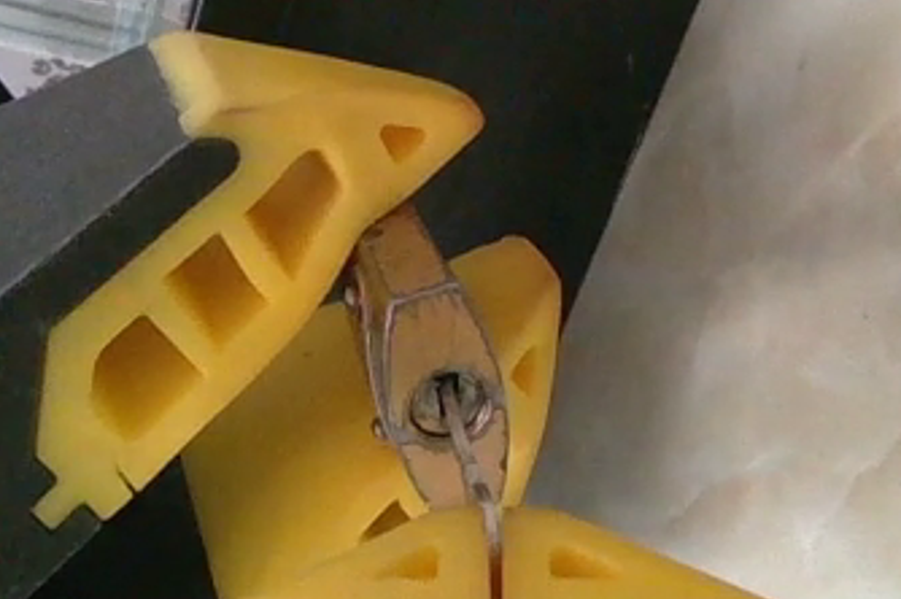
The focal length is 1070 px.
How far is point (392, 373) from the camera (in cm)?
11.2
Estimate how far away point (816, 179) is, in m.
0.155
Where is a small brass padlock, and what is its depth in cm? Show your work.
Pixel: (424, 354)
Endpoints: (369, 376), (490, 345)
Size in the image = √((490 - 369)² + (376 - 345)²) = 125 px
Actual size ≈ 1.3 cm
Distance = focal length · actual size / size in the image = 1070 · 1.3 / 125 = 11.1 cm
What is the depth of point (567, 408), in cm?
20.4
